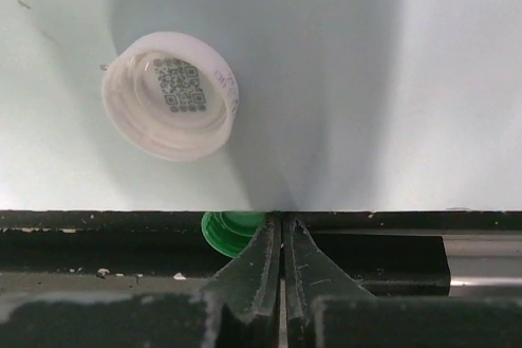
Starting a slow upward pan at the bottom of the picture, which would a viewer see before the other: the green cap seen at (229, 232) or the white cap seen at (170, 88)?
the green cap

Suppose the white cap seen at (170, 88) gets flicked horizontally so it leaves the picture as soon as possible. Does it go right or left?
left

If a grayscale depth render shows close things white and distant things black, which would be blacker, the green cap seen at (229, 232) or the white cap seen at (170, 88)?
the green cap

